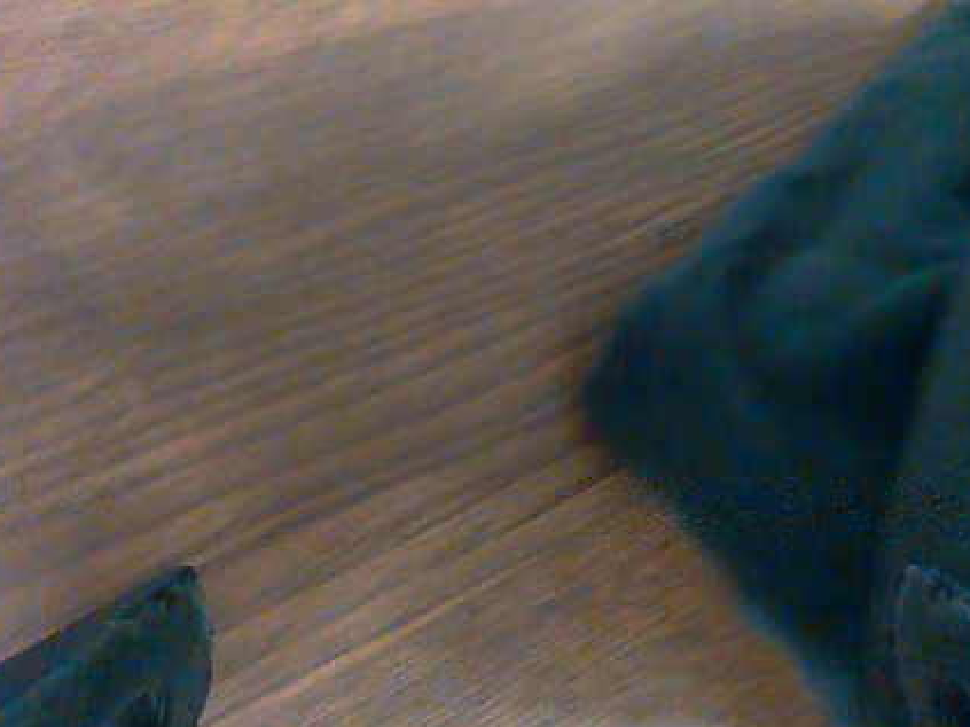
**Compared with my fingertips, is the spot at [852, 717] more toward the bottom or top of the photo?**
bottom

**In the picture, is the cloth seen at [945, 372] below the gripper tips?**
no

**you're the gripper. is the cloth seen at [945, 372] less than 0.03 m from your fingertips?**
no

